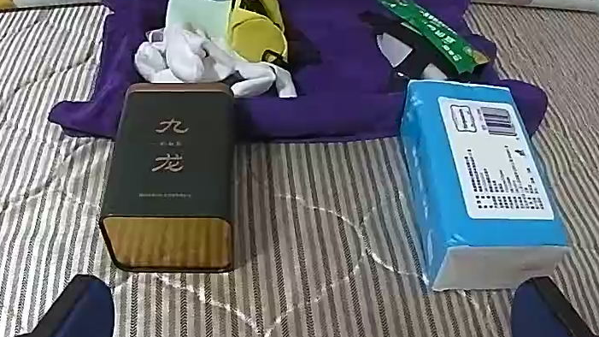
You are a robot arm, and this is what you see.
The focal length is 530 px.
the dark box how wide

7.8 cm

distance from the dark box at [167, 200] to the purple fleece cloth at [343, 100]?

17.3 cm

